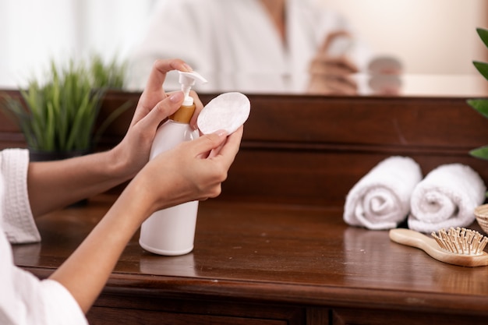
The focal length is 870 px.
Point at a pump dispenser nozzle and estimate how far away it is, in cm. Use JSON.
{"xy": [189, 83], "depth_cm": 93.2}
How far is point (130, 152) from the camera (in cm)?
97.9
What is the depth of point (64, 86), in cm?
122.5
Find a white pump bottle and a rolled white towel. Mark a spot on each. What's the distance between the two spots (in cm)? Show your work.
White pump bottle: pixel (182, 215), depth ≈ 94.7 cm
Rolled white towel: pixel (383, 194), depth ≈ 105.7 cm
Difference across the image ≈ 23.7 cm
Depth difference = 105.7 - 94.7 = 11.0 cm
Straight-line distance = sqrt(difference across the image^2 + depth difference^2) = sqrt(23.7^2 + 11.0^2) = 26.1 cm
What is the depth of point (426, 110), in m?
1.167
